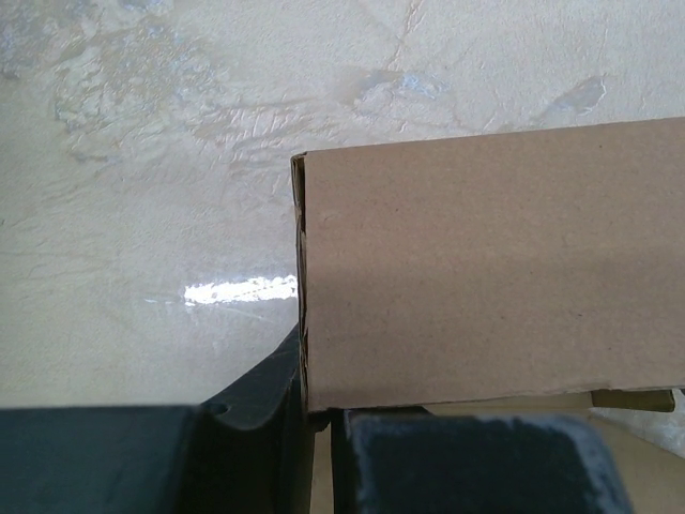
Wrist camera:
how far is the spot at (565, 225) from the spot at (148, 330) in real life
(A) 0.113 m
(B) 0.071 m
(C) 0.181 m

C

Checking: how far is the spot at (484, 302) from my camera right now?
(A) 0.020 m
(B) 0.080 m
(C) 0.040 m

B

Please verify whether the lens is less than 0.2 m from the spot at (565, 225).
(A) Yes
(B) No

A

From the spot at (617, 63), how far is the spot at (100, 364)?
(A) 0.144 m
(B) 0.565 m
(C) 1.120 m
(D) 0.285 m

D

